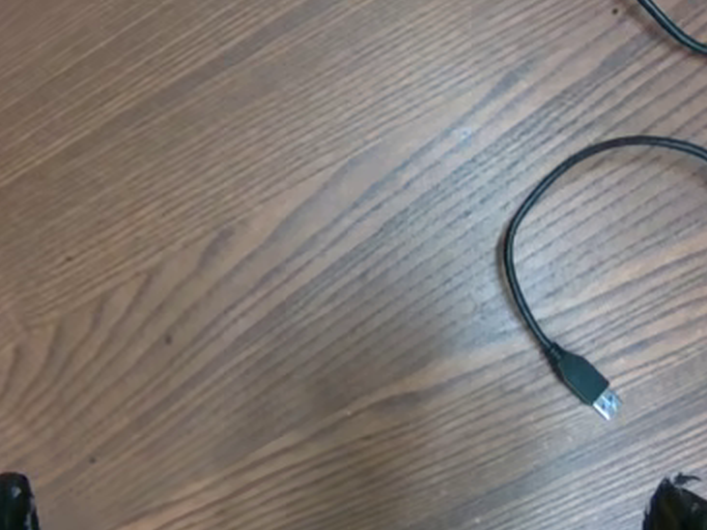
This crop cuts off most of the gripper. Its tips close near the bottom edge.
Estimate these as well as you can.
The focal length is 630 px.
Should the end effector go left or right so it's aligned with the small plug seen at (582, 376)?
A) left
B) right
B
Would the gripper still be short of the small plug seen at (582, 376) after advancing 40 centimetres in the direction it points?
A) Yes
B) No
B
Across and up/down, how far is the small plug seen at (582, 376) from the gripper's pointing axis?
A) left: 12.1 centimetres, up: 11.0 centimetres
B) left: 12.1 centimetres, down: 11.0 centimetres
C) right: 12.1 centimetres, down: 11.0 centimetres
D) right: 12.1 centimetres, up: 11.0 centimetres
C
